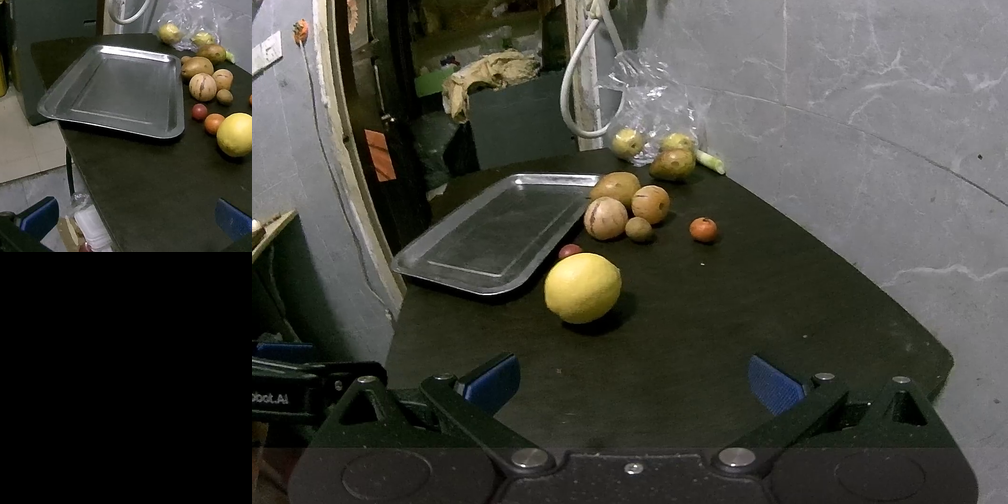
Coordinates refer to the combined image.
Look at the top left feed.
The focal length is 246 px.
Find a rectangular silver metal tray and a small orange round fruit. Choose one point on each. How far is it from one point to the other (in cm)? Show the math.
Rectangular silver metal tray: at (115, 89), depth: about 41.1 cm
Small orange round fruit: at (214, 123), depth: about 32.9 cm
Difference in the image plane: about 15.6 cm
Depth difference = 41.1 - 32.9 = 8.2 cm
Total distance = sqrt(difference in the image plane^2 + depth difference^2) = sqrt(15.6^2 + 8.2^2) = 17.6 cm
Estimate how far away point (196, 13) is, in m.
0.575
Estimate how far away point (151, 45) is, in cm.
61.8
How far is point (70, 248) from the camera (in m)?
0.709
